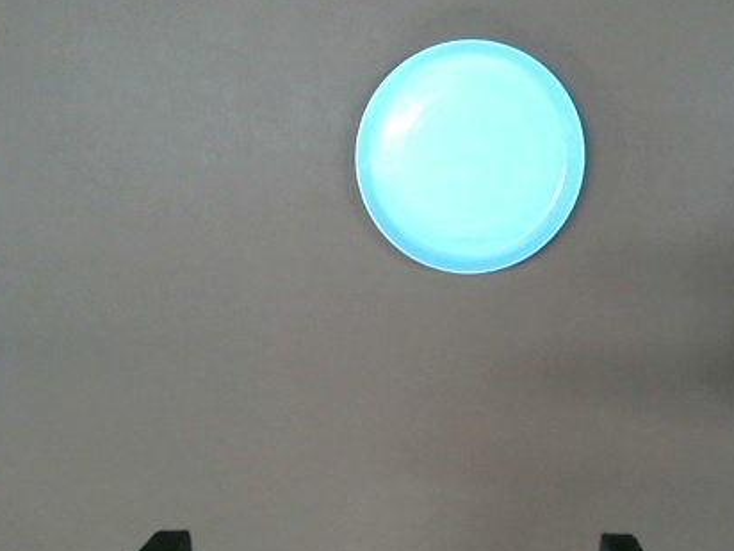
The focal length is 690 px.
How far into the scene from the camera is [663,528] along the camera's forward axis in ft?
1.95

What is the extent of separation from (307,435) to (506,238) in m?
0.26

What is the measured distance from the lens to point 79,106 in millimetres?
625

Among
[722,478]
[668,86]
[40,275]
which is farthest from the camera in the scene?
[40,275]

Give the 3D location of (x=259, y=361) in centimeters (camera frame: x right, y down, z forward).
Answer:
(-9.6, 7.8, 63.4)

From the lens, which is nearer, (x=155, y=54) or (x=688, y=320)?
(x=688, y=320)

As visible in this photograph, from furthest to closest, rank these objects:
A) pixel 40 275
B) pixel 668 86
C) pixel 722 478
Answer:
1. pixel 40 275
2. pixel 722 478
3. pixel 668 86

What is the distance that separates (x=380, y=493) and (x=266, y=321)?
0.19 meters

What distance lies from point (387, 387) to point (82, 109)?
1.168ft

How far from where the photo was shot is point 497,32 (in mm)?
558

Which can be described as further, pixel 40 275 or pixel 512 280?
pixel 40 275

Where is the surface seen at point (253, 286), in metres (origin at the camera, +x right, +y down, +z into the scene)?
(-0.098, 0.010, 0.624)

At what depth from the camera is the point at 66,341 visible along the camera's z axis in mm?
662

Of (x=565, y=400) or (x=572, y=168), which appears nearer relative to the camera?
(x=572, y=168)

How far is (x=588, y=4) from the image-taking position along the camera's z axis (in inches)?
21.34

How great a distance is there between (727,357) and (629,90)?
0.793 feet

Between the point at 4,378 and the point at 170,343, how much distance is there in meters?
0.17

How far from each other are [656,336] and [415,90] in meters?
0.29

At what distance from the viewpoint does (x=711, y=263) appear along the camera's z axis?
55.4 cm

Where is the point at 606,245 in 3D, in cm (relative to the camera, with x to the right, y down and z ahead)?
(20.2, -2.6, 56.7)

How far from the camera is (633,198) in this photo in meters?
0.56

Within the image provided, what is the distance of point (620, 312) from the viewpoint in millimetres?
573

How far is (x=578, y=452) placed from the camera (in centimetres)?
59.8
